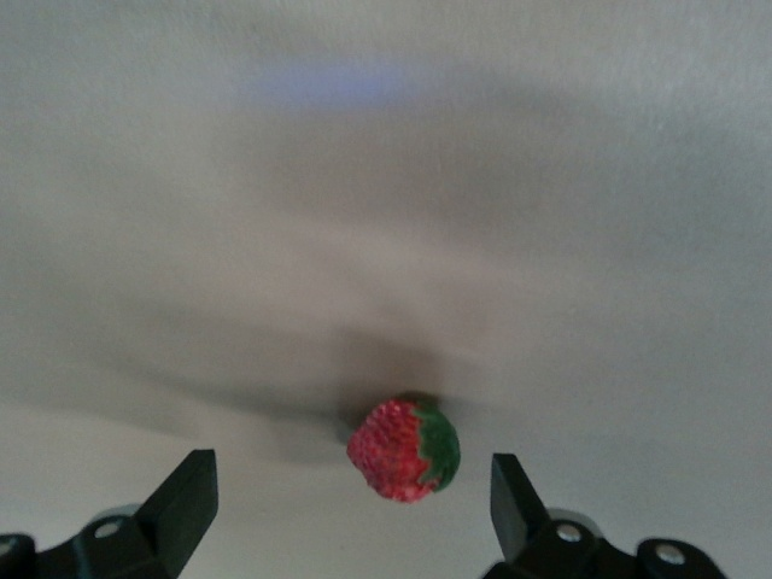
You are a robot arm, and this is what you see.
From the gripper's perspective, how far above or below its aim is the strawberry? In inches, please. Answer: up: 0.5
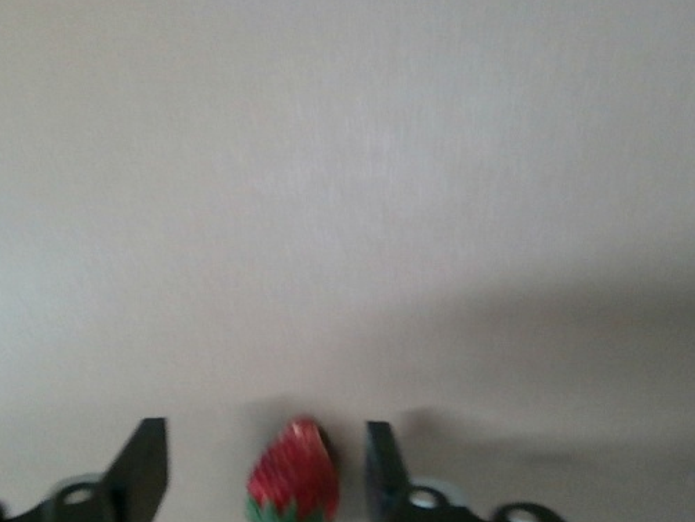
From the gripper's perspective, how far above or below its aim is the strawberry? In inches, please. Answer: down: 0.7
